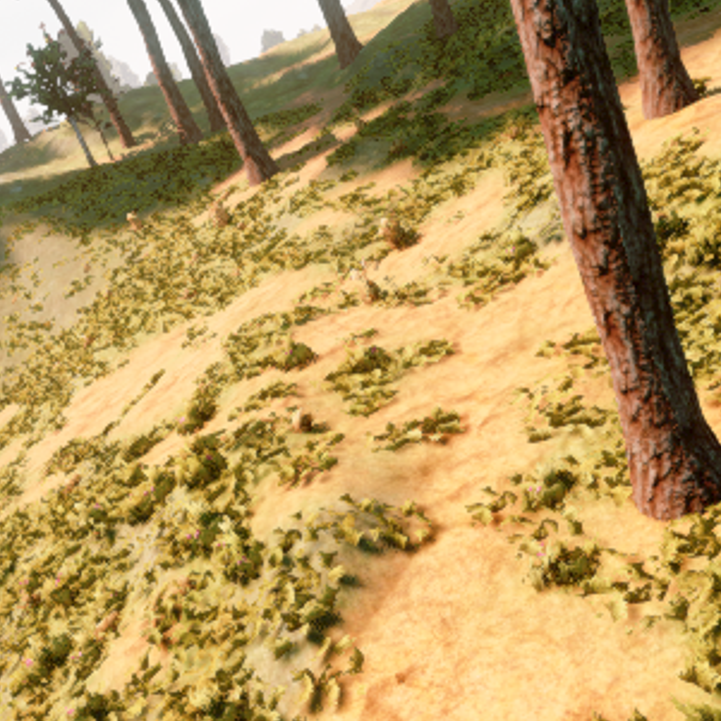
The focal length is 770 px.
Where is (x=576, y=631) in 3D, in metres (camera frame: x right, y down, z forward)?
(1.80, 2.31, 6.42)

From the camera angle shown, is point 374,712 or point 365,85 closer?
point 374,712

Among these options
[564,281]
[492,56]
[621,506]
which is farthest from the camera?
[492,56]

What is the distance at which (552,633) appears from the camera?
6498 millimetres

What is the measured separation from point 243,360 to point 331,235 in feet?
19.1

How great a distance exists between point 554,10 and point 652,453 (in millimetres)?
3628

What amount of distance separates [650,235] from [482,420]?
13.4 ft

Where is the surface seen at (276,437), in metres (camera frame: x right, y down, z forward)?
(-1.22, 1.13, 10.77)

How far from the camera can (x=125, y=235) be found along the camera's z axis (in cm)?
2960

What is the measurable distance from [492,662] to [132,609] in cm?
528

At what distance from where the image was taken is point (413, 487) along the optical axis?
360 inches

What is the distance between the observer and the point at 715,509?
273 inches

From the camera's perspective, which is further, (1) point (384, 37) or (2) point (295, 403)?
(1) point (384, 37)

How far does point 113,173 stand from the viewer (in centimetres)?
3406

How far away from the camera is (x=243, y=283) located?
66.0 feet

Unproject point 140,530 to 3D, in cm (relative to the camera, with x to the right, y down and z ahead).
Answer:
(-342, 263, 1126)

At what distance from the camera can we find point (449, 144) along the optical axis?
21.0 metres

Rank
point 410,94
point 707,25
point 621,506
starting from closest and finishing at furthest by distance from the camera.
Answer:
1. point 621,506
2. point 707,25
3. point 410,94

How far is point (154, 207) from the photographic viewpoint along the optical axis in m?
30.7

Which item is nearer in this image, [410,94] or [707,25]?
[707,25]

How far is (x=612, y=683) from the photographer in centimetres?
582

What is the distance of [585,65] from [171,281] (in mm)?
18907

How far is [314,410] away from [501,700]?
6160 millimetres
